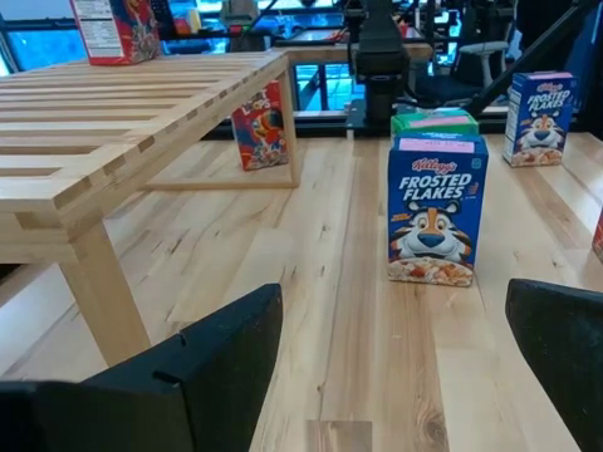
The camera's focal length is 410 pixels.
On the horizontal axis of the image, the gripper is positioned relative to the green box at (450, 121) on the left.
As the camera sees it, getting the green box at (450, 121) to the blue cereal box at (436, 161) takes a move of 2.2cm left, 4.4cm down and 5.0cm back.
